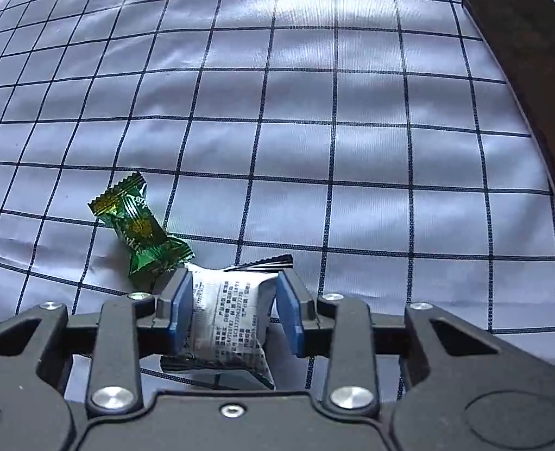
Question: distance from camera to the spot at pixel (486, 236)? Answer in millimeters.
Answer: Looks like 182 mm.

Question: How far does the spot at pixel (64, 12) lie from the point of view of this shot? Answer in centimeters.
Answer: The spot at pixel (64, 12) sits about 28.4 cm away.

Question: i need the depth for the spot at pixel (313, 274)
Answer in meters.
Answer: Its depth is about 0.188 m.

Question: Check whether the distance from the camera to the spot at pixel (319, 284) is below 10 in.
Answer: Yes.

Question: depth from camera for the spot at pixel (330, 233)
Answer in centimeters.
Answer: 19.4 cm or so.

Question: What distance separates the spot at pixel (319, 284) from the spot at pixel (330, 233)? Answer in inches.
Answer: approx 1.0 in

